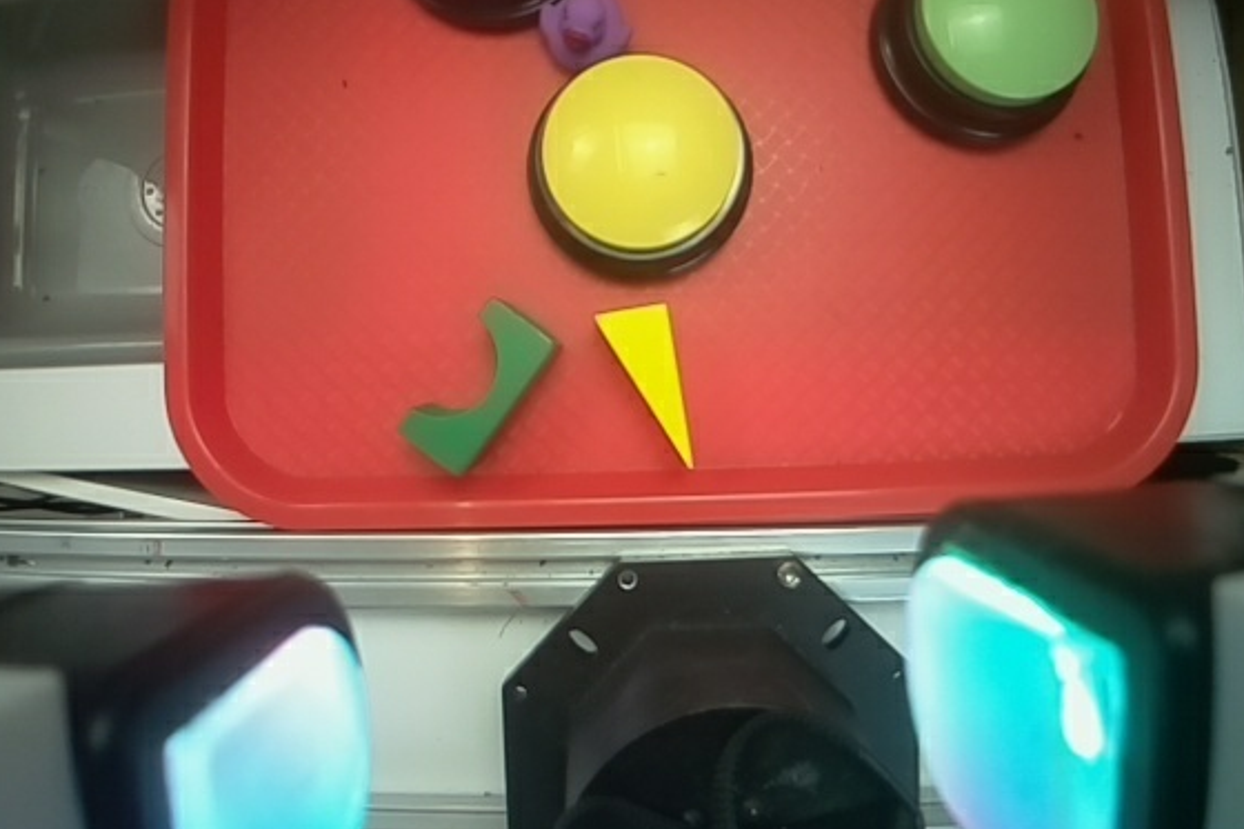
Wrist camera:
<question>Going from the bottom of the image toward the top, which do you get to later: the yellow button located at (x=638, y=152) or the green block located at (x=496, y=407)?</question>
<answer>the yellow button</answer>
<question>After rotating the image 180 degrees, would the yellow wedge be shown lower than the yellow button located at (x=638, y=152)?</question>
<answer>no</answer>
